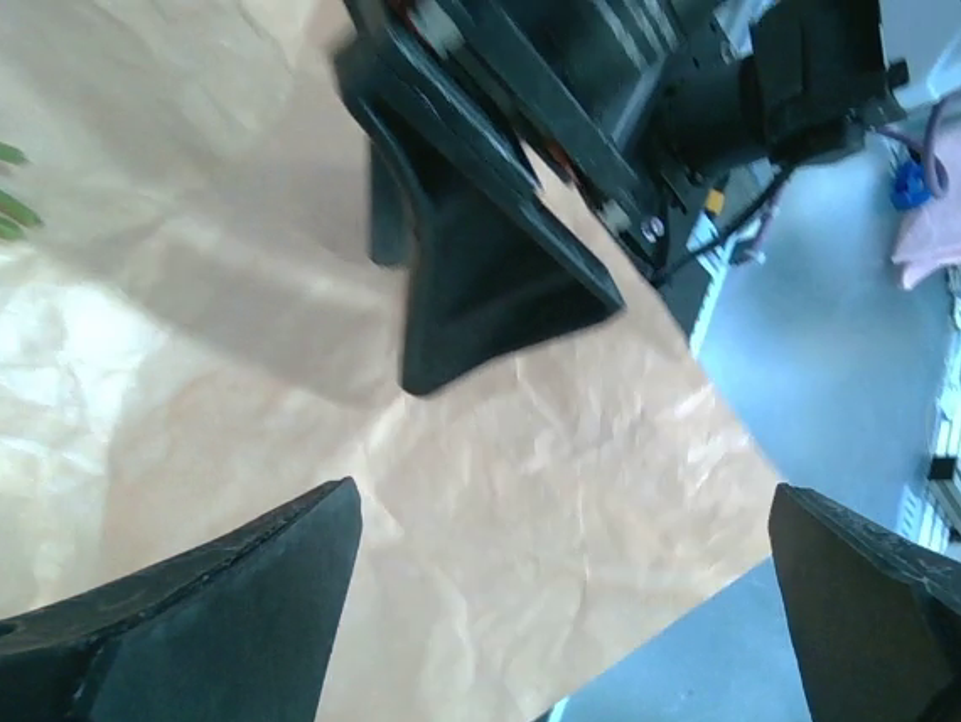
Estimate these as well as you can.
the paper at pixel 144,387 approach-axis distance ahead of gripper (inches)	3.5
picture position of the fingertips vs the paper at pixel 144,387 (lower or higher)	lower
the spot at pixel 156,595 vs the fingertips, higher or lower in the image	lower
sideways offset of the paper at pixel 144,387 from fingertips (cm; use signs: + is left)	15.1
